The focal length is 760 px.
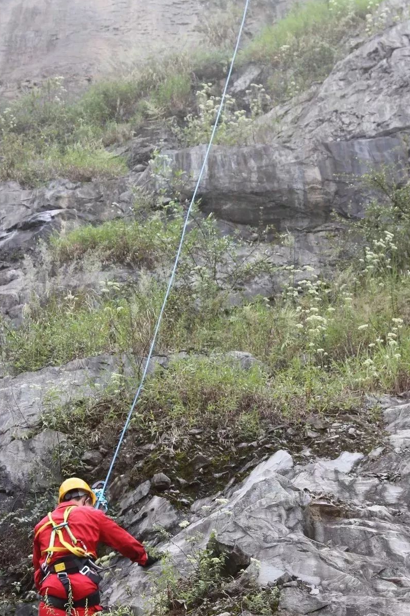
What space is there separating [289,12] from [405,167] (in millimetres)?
5250

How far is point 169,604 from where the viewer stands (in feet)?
13.0

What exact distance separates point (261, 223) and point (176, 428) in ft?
14.1

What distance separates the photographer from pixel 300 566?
12.9ft

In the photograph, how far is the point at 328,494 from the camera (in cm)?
454

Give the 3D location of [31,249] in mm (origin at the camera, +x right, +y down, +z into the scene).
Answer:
(-2033, -684, 8798)

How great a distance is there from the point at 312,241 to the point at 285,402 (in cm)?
373

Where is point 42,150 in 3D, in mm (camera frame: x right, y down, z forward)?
(-2272, -2196, 10419)

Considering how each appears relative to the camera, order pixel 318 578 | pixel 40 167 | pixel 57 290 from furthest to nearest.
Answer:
pixel 40 167 > pixel 57 290 > pixel 318 578

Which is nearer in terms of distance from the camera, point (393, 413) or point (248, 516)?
point (248, 516)

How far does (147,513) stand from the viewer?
191 inches

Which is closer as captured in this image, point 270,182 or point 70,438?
point 70,438

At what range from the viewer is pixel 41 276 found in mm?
8143

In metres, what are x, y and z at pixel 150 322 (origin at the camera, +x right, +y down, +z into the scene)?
(-0.48, 0.13, 6.70)

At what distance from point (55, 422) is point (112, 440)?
0.44 meters

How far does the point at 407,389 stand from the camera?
5.68 m

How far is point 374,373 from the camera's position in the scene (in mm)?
5786

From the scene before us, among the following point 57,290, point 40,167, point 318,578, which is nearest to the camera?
point 318,578

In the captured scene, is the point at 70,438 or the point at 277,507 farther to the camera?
the point at 70,438

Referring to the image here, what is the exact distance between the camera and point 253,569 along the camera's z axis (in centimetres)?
390

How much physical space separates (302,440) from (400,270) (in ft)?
10.7

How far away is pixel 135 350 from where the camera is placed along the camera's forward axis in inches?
249

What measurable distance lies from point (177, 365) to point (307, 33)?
23.8 ft
